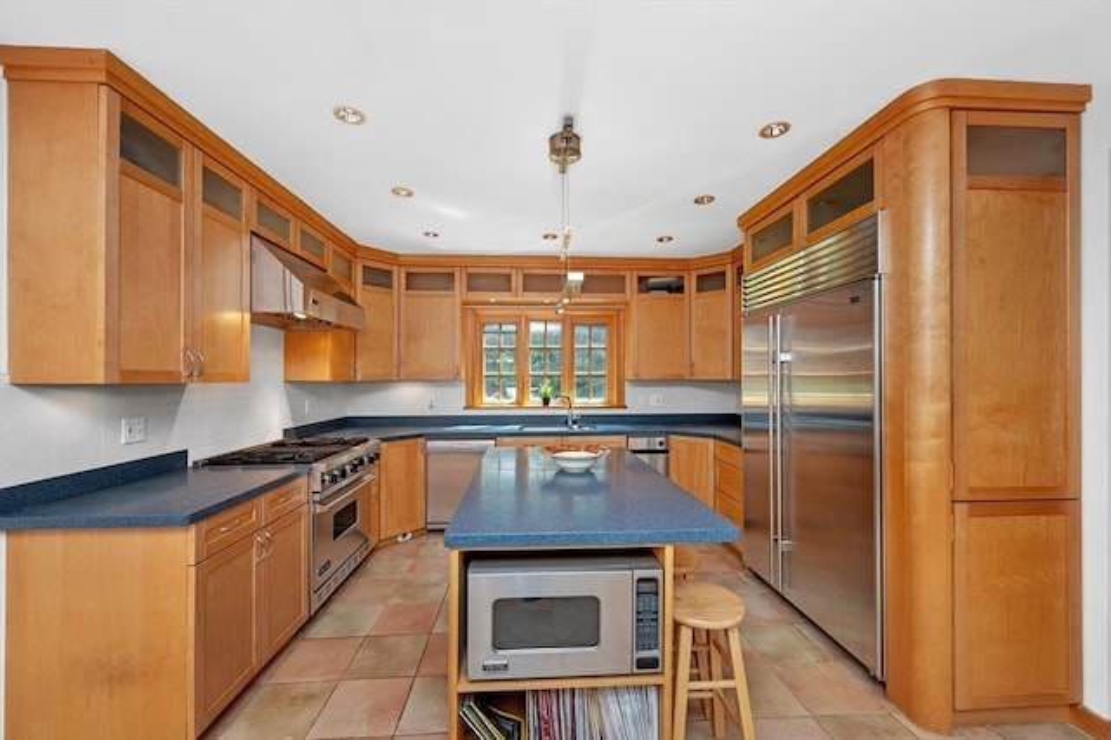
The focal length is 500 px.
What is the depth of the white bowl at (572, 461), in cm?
234.0
